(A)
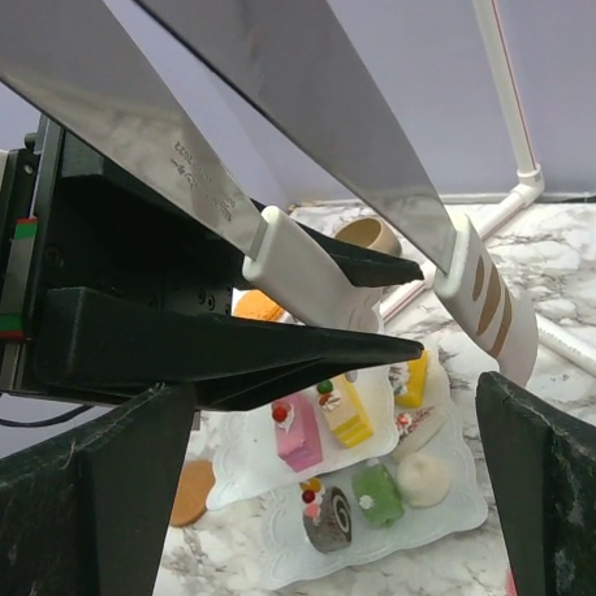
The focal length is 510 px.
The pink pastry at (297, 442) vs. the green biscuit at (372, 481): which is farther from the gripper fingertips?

The green biscuit

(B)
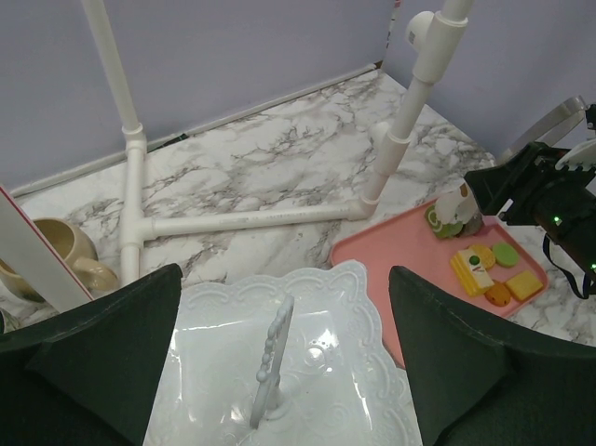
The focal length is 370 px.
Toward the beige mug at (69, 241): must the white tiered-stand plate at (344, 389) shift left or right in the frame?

Left

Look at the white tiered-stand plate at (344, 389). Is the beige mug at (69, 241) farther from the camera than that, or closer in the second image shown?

Farther

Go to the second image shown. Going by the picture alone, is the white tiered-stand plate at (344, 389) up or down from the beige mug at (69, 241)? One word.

Down

